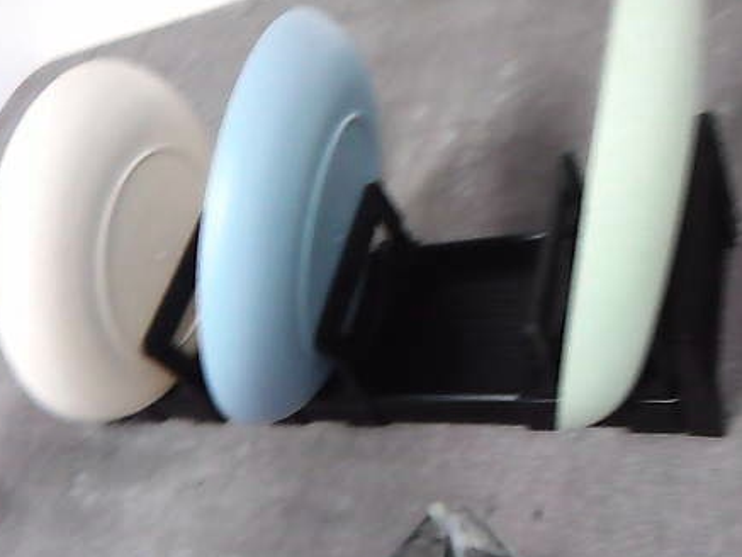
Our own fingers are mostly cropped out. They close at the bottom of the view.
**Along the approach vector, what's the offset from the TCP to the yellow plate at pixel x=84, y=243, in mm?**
265 millimetres

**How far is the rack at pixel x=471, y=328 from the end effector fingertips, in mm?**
303 millimetres

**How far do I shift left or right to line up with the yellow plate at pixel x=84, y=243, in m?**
Left: 0.180 metres

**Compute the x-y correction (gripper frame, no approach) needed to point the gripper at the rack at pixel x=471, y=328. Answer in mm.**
Right: 13 millimetres and down: 54 millimetres

